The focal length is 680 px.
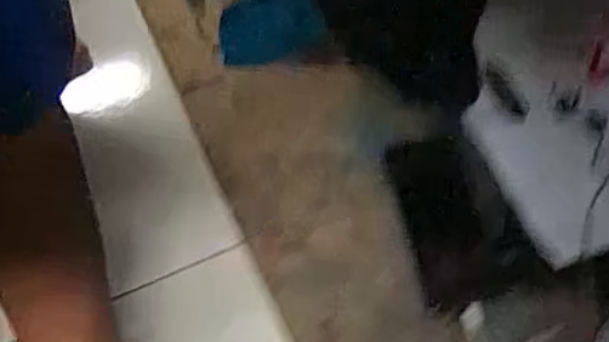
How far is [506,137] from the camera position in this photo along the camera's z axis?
66.4 cm

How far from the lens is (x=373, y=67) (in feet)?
2.239

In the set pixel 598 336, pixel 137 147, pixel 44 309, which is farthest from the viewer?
pixel 137 147

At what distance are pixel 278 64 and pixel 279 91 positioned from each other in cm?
2.9

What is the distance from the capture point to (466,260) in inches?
24.56

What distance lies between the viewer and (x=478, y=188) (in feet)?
2.126

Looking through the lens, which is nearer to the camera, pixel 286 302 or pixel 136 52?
pixel 286 302

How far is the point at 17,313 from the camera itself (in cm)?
39.5

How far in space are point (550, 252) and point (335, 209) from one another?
0.662 feet

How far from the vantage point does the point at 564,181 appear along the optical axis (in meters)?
0.650

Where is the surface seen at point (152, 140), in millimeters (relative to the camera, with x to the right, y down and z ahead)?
(-146, -30, 663)

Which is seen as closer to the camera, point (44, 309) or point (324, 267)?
point (44, 309)

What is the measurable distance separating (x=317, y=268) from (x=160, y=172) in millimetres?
174

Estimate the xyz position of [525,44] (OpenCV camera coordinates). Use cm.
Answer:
(23.2, -13.3, 70.0)

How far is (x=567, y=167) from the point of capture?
25.76 inches

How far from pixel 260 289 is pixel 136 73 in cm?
24.6

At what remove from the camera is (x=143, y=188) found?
651 millimetres

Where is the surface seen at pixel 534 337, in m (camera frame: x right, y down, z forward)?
(0.203, 0.147, 0.601)

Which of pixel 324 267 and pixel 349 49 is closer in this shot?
pixel 324 267

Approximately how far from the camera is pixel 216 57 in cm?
68.4

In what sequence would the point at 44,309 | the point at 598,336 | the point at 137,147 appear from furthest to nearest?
the point at 137,147
the point at 598,336
the point at 44,309

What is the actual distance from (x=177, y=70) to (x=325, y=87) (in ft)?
0.485

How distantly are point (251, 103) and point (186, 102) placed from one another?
0.064 m
